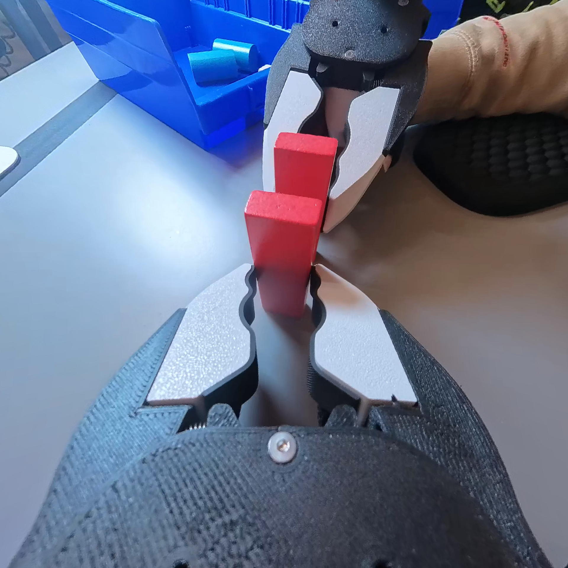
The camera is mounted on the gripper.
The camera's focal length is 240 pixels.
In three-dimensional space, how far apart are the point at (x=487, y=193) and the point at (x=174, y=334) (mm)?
266
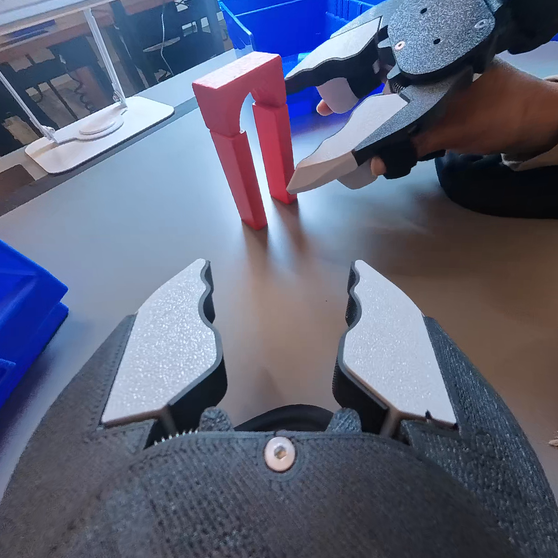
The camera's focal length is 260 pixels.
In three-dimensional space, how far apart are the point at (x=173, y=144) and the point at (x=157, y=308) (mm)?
379
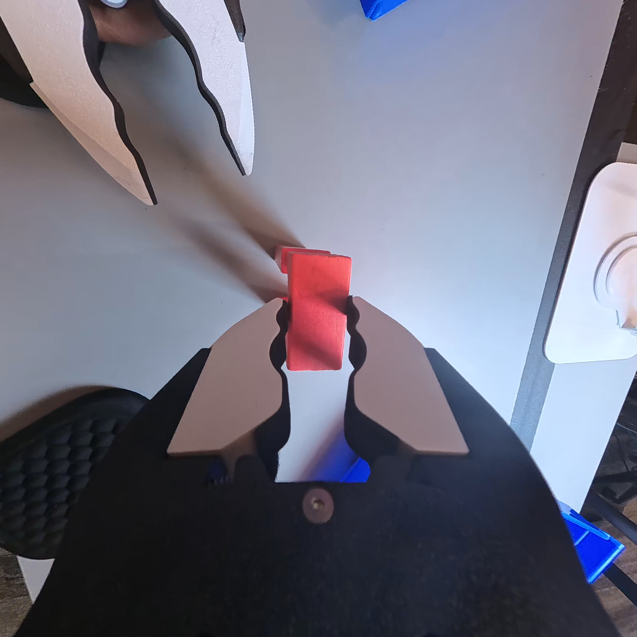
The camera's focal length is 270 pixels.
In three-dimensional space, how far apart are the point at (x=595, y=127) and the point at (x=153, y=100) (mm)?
402
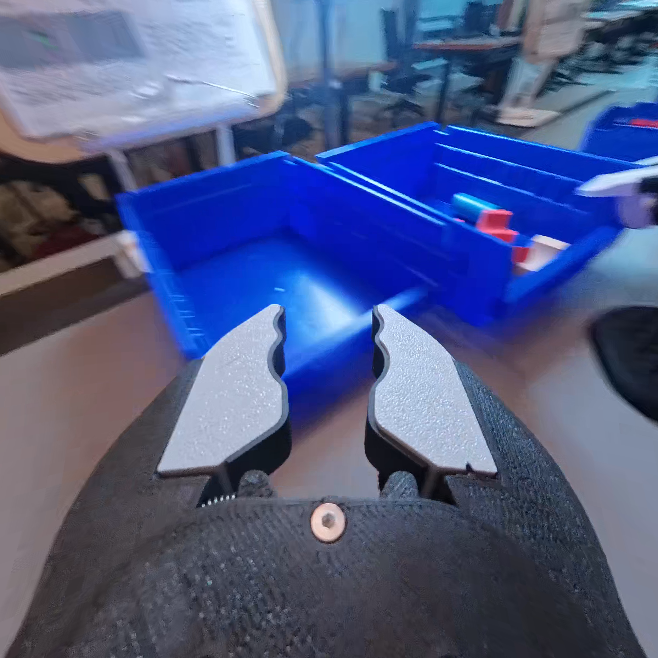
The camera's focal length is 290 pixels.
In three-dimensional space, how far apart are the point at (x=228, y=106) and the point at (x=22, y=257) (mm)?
1816
